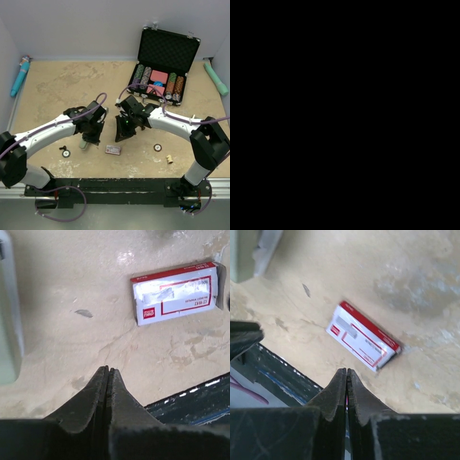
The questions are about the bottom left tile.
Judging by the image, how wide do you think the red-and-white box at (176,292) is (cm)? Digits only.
4.2
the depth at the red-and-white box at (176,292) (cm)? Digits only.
19.2
